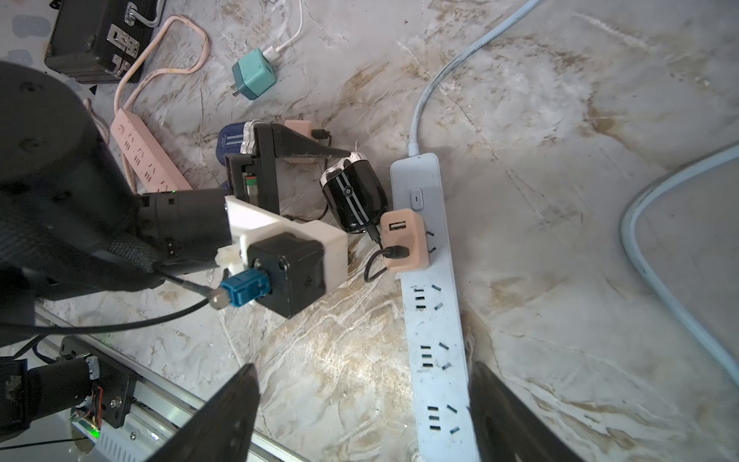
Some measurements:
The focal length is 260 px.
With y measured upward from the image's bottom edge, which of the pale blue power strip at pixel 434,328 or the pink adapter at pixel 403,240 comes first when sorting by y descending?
the pink adapter
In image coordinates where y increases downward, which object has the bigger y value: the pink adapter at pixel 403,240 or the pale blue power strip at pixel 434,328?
the pale blue power strip
